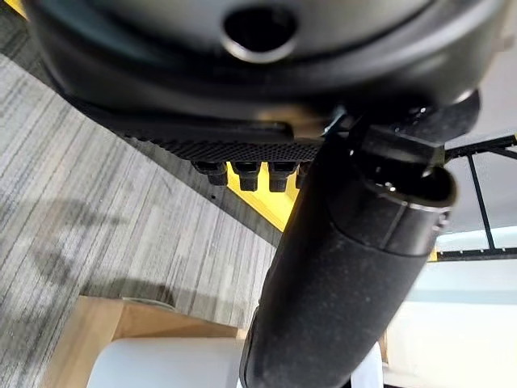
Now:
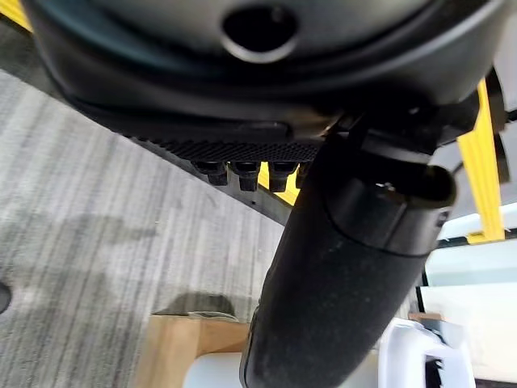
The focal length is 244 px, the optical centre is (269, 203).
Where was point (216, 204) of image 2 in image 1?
[173, 192]
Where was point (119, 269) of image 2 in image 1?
[50, 244]
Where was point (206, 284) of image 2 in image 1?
[148, 271]
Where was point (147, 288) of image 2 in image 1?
[79, 268]
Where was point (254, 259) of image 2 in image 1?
[206, 252]
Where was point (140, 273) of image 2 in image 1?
[73, 251]
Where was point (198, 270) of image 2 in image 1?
[141, 256]
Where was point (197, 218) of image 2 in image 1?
[148, 203]
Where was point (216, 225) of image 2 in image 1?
[168, 214]
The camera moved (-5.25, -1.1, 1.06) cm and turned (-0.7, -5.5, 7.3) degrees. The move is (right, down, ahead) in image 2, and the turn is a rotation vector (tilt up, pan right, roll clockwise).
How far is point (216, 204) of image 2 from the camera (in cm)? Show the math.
Match in image 1: (173, 192)
Lens distortion: small
Corrected for the turn = (173, 192) rotated by (0.7, 5.5, -7.3) degrees = (198, 200)
Disparity in x = 198 - 216 = -18 px
Pixels from centre = 198 - 269 = -71 px
Depth = (focal length * move right - pixels from centre * move ahead) / disparity = (244 * (-5.25) - (-71) * 1.06) / (-18) = (-1281 - (-75.26)) / (-18) = -1205.74 / (-18) = 67.0 cm
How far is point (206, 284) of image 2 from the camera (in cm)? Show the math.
Match in image 1: (148, 271)
Lens distortion: small
Corrected for the turn = (148, 271) rotated by (0.7, 5.5, -7.3) degrees = (185, 278)
Disparity in x = 185 - 206 = -21 px
Pixels from centre = 185 - 269 = -84 px
Depth = (focal length * move right - pixels from centre * move ahead) / disparity = (244 * (-5.25) - (-84) * 1.06) / (-21) = (-1281 - (-89.04)) / (-21) = -1191.96 / (-21) = 56.8 cm
